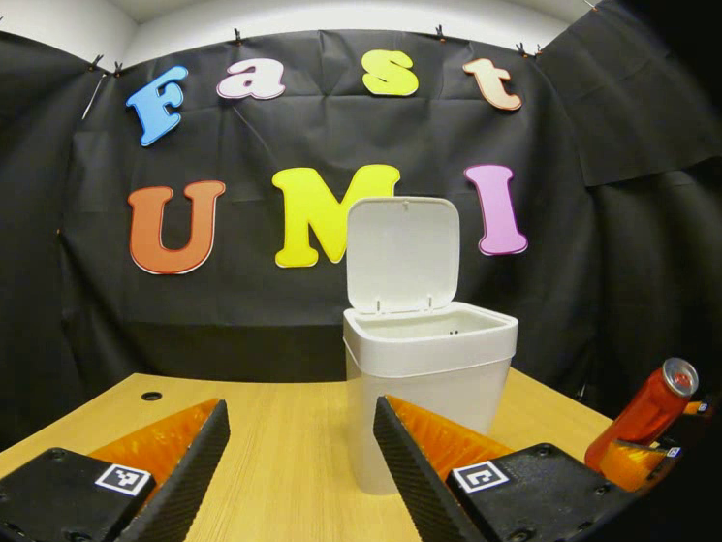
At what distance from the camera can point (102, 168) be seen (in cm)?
62.2

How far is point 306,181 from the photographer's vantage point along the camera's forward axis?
2.504ft

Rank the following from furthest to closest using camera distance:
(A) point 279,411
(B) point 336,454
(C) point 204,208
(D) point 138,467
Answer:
(C) point 204,208 → (A) point 279,411 → (B) point 336,454 → (D) point 138,467

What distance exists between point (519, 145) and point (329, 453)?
1.013 m

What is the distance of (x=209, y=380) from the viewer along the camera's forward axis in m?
0.677

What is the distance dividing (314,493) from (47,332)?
81.7cm

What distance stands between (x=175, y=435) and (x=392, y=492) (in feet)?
1.166

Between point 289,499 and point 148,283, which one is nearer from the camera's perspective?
point 289,499

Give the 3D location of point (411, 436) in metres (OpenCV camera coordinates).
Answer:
(0.024, 0.076, 0.109)

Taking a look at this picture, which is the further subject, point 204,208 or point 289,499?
point 204,208

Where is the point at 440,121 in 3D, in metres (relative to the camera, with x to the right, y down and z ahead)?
(0.263, -0.511, 0.830)

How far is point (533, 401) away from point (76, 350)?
1.184 meters

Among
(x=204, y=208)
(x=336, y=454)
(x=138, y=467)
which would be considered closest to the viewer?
(x=138, y=467)

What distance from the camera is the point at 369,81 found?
809mm

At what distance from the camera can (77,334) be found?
1.893ft

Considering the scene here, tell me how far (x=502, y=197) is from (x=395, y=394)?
0.750 m

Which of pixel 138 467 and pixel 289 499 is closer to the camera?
pixel 138 467

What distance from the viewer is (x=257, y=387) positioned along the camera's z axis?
0.657 meters

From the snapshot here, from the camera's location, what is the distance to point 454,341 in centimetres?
27.2

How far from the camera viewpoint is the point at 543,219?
80.6 centimetres

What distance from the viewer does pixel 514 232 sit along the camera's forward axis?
31.72 inches

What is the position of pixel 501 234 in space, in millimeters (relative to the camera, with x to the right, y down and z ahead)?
(401, -116, 809)

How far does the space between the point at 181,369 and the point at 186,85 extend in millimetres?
975
